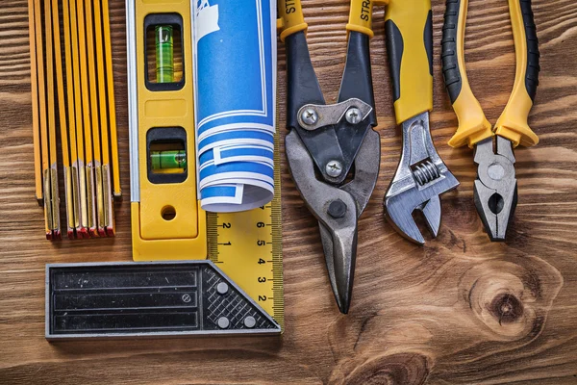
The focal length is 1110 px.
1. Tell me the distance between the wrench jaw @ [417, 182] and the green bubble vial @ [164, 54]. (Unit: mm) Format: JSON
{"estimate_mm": 156}
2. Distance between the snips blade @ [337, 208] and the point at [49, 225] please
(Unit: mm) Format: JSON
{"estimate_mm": 157}
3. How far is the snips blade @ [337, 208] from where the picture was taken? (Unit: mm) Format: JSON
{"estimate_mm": 591}
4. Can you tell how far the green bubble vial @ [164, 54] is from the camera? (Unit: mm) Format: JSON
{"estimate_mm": 613}
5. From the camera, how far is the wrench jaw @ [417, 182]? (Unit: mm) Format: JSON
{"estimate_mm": 600}
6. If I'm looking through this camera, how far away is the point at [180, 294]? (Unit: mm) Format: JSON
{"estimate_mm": 598}
